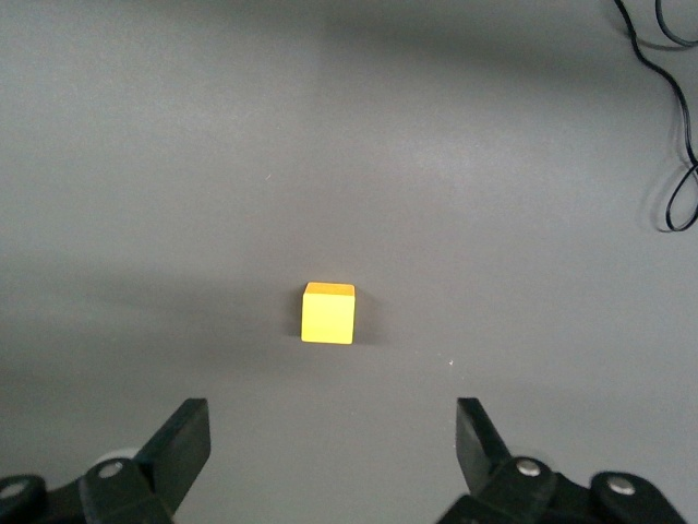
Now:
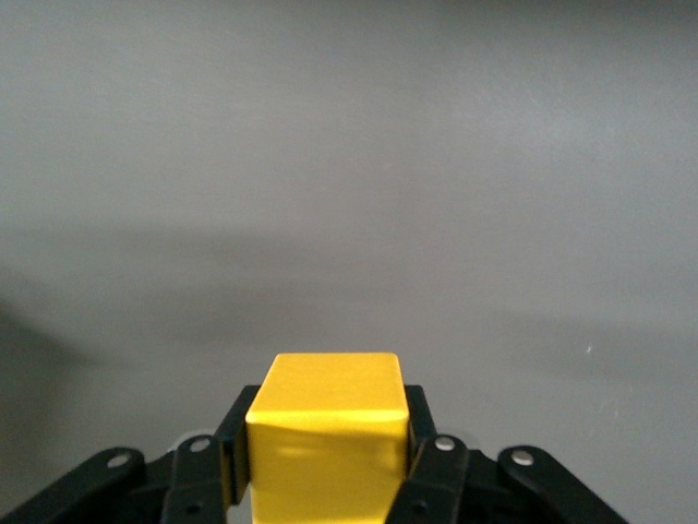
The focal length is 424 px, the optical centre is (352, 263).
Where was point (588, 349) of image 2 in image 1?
[448, 367]
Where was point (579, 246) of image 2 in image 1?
[439, 267]
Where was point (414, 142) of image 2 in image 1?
[291, 158]
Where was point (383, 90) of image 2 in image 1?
[264, 107]
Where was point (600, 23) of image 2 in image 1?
[454, 72]
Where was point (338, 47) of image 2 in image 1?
[225, 65]
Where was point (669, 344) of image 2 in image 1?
[520, 365]
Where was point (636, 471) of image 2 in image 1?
hidden
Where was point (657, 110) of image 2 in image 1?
[503, 151]
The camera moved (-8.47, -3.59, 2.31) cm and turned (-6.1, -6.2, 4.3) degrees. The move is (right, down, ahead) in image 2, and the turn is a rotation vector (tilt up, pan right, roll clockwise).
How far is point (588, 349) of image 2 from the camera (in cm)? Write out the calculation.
Match in image 1: (448, 367)
Lens distortion: small
Without the rotation = (448, 367) rotated by (6.1, 6.2, -4.3) degrees = (501, 313)
Disparity in x = 501 − 588 = -87 px
Pixels from centre = 501 − 352 = 149 px
Depth = (focal length × move right − pixels from centre × move ahead) ÷ disparity = (424 × (-8.47) − 149 × 2.31) ÷ (-87) = (-3591.28 − 344.19) ÷ (-87) = -3935.47 ÷ (-87) = 45.2 cm
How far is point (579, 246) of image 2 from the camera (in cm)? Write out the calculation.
Match in image 1: (439, 267)
Lens distortion: small
Without the rotation = (439, 267) rotated by (6.1, 6.2, -4.3) degrees = (487, 213)
Disparity in x = 487 − 579 = -92 px
Pixels from centre = 487 − 352 = 135 px
Depth = (focal length × move right − pixels from centre × move ahead) ÷ disparity = (424 × (-8.47) − 135 × 2.31) ÷ (-92) = (-3591.28 − 311.85) ÷ (-92) = -3903.13 ÷ (-92) = 42.4 cm
